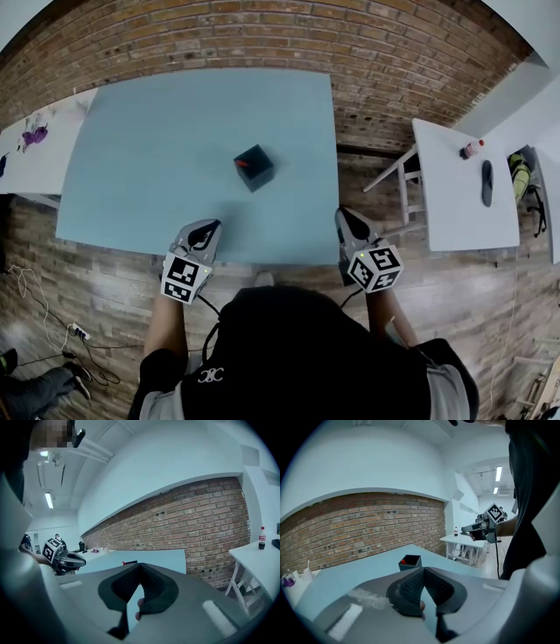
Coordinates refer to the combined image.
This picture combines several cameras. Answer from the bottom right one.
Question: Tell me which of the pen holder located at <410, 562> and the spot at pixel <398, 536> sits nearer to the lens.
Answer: the pen holder located at <410, 562>

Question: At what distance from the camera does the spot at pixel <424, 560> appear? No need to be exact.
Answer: approximately 47 cm

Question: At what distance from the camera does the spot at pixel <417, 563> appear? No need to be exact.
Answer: approximately 27 cm

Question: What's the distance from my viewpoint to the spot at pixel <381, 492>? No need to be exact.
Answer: approximately 58 cm

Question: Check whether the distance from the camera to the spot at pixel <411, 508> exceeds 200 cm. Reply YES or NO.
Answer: NO

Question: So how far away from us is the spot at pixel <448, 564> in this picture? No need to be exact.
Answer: approximately 38 cm

